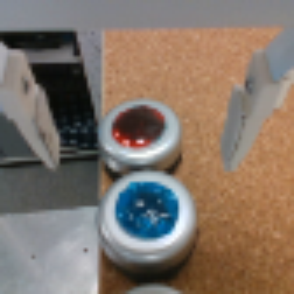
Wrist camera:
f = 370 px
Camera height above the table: 25.8 centimeters
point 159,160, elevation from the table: 3.0 centimeters
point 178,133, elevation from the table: 3.5 centimeters
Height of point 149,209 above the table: 4.5 centimeters
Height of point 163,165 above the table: 2.3 centimeters
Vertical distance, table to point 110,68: 0.0 centimeters
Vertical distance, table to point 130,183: 3.9 centimeters
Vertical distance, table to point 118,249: 3.5 centimeters
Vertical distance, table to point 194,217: 3.5 centimeters
